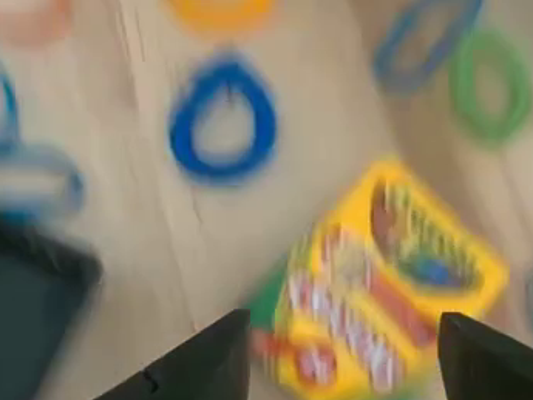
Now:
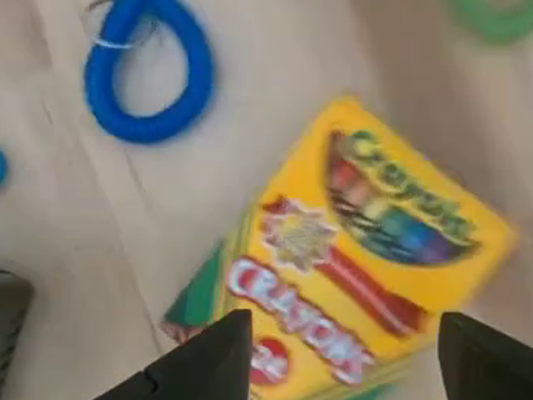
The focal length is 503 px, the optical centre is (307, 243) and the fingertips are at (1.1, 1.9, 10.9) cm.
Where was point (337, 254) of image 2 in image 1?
[376, 277]
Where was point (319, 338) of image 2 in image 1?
[359, 348]
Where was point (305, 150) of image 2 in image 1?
[357, 194]
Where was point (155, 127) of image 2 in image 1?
[221, 172]
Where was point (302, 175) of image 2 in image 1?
[355, 210]
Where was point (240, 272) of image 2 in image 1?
[299, 287]
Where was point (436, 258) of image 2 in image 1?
[452, 286]
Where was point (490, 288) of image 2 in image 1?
[489, 315]
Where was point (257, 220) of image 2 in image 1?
[316, 245]
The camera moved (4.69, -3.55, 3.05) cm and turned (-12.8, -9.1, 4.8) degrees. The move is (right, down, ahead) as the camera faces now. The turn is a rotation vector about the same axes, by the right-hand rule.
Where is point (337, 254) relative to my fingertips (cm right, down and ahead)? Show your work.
Same point in image 1: (376, 277)
Lens distortion: small
Without the rotation = (376, 277) rotated by (12.8, 9.1, -4.8) degrees = (459, 153)
Shift in x = 459 - 337 = 122 px
Pixels from centre = 459 - 307 = 152 px
Depth = (focal length × move right - pixels from centre × move ahead) / shift = (503 × 4.69 - 152 × 3.05) / 122 = (2359.07 - 463.6) / 122 = 1895.47 / 122 = 15.5 cm
Right of the camera = (x - centre x) × depth / focal length = (337 - 307) × 15.5 / 503 = 0.9 cm
Down from the camera = (y - centre y) × depth / focal length = (254 - 243) × 15.5 / 503 = 0.3 cm
Offset = (right, down, depth) - fingertips = (0.9, 0.3, 15.5) - (1.1, 1.9, 10.9) = (-0.2, -1.6, 4.6) cm
Would the fingertips close on that exact spot? no
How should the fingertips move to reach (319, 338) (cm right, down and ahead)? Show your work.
Same point in image 1: (359, 348)
Lens distortion: small
Without the rotation = (359, 348) rotated by (12.8, 9.1, -4.8) degrees = (444, 227)
Shift in x = 444 - 319 = 125 px
Pixels from centre = 444 - 307 = 137 px
Depth = (focal length × move right - pixels from centre × move ahead) / shift = (503 × 4.69 - 137 × 3.05) / 125 = (2359.07 - 417.85) / 125 = 1941.22 / 125 = 15.5 cm
Right of the camera = (x - centre x) × depth / focal length = (319 - 307) × 15.5 / 503 = 0.4 cm
Down from the camera = (y - centre y) × depth / focal length = (338 - 243) × 15.5 / 503 = 2.9 cm
Offset = (right, down, depth) - fingertips = (0.4, 2.9, 15.5) - (1.1, 1.9, 10.9) = (-0.7, 1.0, 4.6) cm
Would the fingertips close on that exact spot? no
